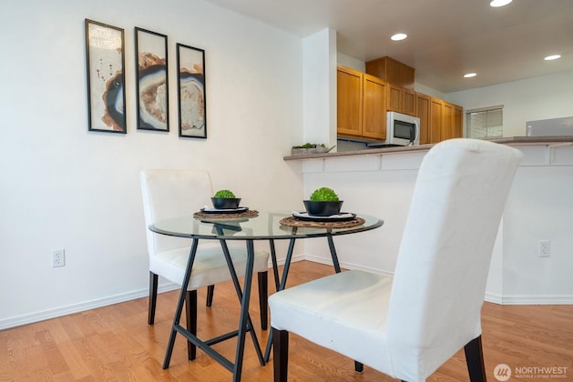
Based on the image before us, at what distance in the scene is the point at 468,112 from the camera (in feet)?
19.3

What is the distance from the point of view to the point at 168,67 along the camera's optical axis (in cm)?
263

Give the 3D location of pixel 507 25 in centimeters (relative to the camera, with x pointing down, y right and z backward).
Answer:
(-166, 221, -338)

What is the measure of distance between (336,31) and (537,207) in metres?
2.44

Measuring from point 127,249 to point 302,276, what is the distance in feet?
4.76

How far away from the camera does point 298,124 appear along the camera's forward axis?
11.8ft

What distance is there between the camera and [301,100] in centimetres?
363

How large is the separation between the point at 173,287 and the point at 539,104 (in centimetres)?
570

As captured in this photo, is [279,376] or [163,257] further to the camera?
[163,257]

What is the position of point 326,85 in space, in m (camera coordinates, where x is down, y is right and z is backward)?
(-1.08, 0.41, -3.44)

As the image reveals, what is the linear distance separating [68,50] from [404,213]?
8.80 ft

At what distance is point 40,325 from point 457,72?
5.51 metres

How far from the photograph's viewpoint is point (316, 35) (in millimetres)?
3512

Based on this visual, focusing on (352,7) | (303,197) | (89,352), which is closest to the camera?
(89,352)

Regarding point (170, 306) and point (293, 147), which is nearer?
point (170, 306)

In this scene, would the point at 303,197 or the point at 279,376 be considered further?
the point at 303,197

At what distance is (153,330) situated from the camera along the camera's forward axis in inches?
76.2

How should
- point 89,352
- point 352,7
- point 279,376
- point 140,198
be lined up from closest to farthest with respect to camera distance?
point 279,376
point 89,352
point 140,198
point 352,7

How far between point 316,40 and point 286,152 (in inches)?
47.5

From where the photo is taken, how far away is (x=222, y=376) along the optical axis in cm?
148

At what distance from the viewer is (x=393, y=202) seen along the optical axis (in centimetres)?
288

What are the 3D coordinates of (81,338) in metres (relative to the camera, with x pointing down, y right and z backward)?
(0.81, -1.12, -1.85)

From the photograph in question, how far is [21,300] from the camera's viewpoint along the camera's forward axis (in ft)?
6.68
